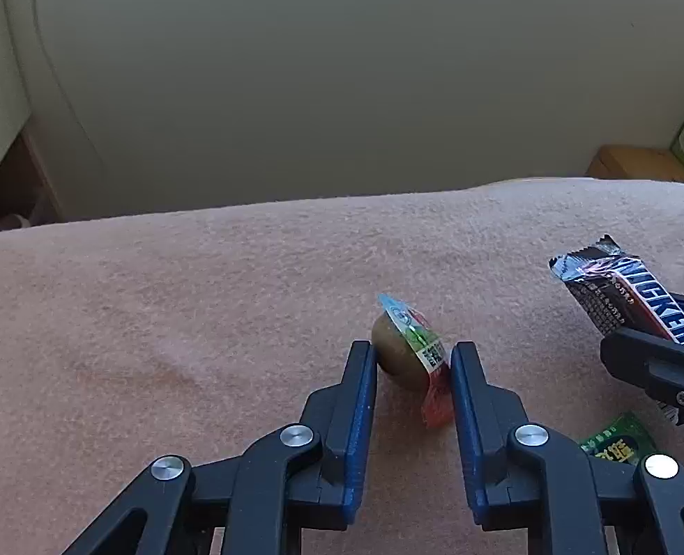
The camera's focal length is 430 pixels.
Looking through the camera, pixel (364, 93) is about 21.1in away.
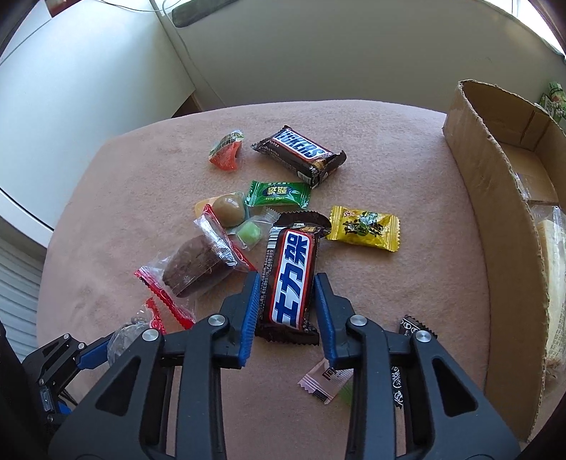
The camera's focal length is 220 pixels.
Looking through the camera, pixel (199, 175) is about 7.8in away.
